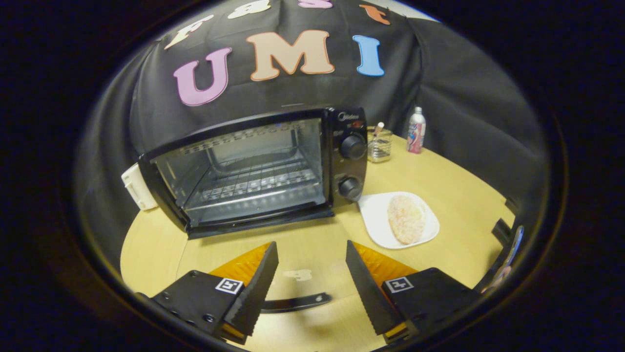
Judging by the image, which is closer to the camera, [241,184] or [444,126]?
[241,184]

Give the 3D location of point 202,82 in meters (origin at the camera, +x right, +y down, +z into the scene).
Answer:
(-0.474, -0.478, 0.404)

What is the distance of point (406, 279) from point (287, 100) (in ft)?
2.296

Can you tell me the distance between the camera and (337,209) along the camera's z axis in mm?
298

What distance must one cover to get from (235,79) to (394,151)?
71.8 centimetres

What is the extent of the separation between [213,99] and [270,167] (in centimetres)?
48.1

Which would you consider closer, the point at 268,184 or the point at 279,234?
the point at 279,234

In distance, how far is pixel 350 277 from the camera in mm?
170

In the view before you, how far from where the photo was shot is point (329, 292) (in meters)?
0.152

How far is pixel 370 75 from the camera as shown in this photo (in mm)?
573

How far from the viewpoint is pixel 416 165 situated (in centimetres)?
44.1

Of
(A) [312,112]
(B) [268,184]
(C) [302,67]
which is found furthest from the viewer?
(C) [302,67]

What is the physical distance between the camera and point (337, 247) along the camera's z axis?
0.718ft

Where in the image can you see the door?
[292, 304]

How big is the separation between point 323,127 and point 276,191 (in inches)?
5.64

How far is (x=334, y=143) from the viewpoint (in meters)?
0.200

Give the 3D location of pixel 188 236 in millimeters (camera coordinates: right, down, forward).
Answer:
(-223, 108, 197)

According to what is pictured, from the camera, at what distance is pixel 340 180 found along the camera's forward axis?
0.239m
